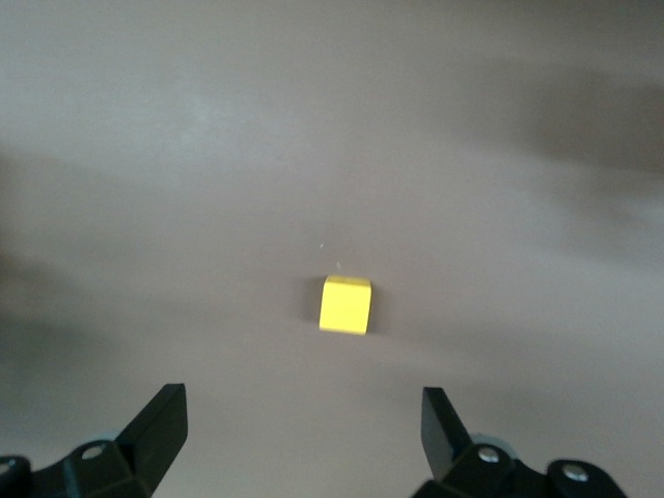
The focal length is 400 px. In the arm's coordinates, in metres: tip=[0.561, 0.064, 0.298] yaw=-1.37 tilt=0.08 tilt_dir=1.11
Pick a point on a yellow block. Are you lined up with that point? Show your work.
Yellow block: pixel (347, 296)
Spot straight below the gripper: (338, 293)
Error right in the image ≈ 0.009 m
Error up in the image ≈ -0.004 m
Image right, in the arm's axes = (cos(yaw), sin(yaw)) = (cos(-1.37), sin(-1.37)) = (0.199, -0.980)
Image up, in the arm's axes = (-sin(yaw), cos(yaw)) = (0.980, 0.199)
Move = error right * image right + error up * image up = 0.009 * (0.199, -0.980) + (-0.004) * (0.980, 0.199) = (-0.002, -0.010) m
Target = tip + move = (0.561, 0.064) + (-0.002, -0.010) = (0.559, 0.054) m
Length of the move = sqrt((-0.002)^2 + (-0.010)^2) = 0.010 m
Lined up (within 0.02 m)? 0.010 < 0.02, so yes
